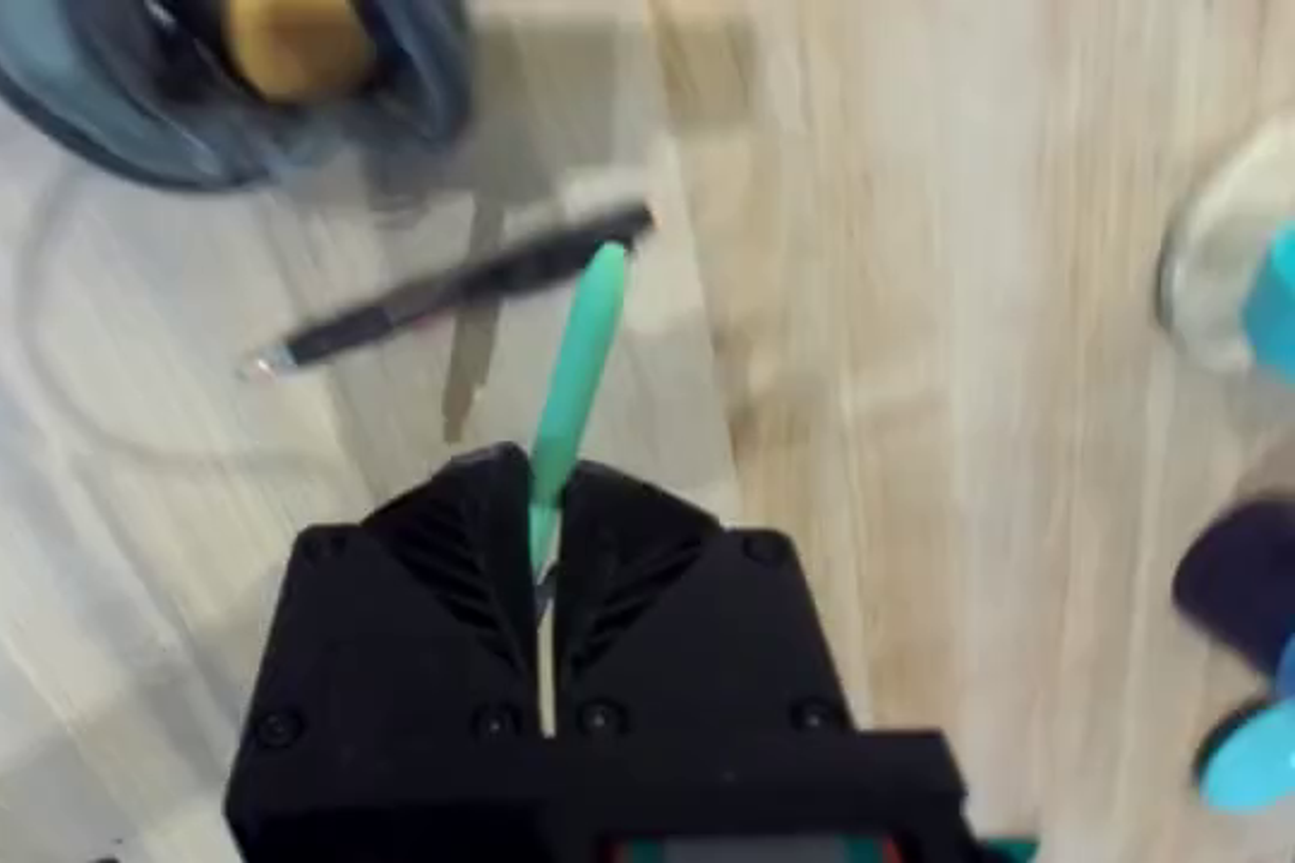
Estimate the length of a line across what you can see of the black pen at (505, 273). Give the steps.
Real span ≈ 14.5 cm
Opposite edges: (241, 368), (652, 222)
Span in the image = √((652 − 241)² + (368 − 222)²) = 436 px
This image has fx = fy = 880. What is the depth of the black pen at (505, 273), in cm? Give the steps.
Depth = focal length × real span / span in the image = 880 × 14.5 / 436 = 29.3 cm
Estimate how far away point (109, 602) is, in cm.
32.3
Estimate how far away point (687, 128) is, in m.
0.286
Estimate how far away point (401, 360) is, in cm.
30.3
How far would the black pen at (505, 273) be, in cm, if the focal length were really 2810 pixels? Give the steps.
Depth = focal length × real span / span in the image = 2810 × 14.5 / 436 = 93.5 cm
